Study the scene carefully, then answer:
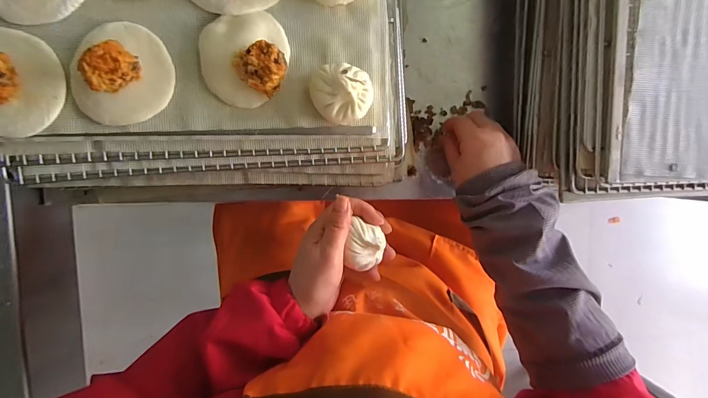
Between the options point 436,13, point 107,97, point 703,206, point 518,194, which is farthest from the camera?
point 703,206

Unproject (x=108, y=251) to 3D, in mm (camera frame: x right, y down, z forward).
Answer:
(-754, 161, 1120)

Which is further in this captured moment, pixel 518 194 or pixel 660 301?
pixel 660 301

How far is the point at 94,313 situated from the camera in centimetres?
112.3

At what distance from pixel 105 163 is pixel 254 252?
0.679ft

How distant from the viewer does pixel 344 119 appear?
0.34 metres

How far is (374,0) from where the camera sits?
1.177ft

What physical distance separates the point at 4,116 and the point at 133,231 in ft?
3.10

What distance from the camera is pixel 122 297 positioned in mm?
1173

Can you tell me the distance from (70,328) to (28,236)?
0.484ft

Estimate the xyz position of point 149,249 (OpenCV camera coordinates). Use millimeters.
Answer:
(-676, 167, 1204)

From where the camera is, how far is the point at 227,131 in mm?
354

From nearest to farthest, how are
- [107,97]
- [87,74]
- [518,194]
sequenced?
[87,74]
[107,97]
[518,194]

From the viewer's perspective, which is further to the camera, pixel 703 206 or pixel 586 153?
pixel 703 206

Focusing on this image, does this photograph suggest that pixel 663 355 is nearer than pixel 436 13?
No

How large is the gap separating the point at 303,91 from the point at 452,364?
0.29 m

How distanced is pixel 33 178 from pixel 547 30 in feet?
1.88

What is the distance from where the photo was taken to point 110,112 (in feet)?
1.09

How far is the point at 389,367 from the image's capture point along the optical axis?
0.856ft

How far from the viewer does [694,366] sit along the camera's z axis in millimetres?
1479

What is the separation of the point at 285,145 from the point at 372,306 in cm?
18.9

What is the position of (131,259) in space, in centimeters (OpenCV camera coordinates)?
(-71.6, 19.3, 117.3)

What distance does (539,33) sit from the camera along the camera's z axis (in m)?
0.43
